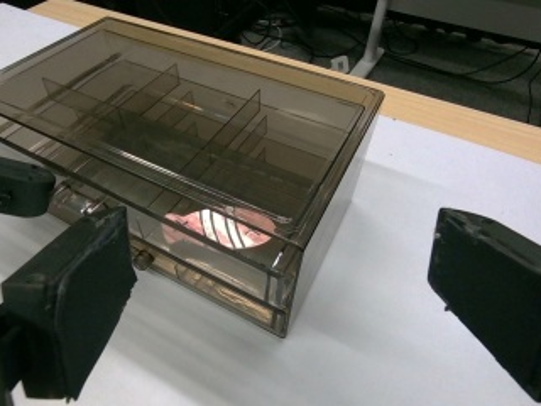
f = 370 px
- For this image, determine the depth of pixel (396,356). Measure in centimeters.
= 23.1
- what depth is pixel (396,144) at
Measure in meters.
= 0.359
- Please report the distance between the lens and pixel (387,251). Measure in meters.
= 0.280
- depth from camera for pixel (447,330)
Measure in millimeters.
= 244
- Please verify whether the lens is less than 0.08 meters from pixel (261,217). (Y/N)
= N
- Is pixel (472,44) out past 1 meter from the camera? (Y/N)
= Y
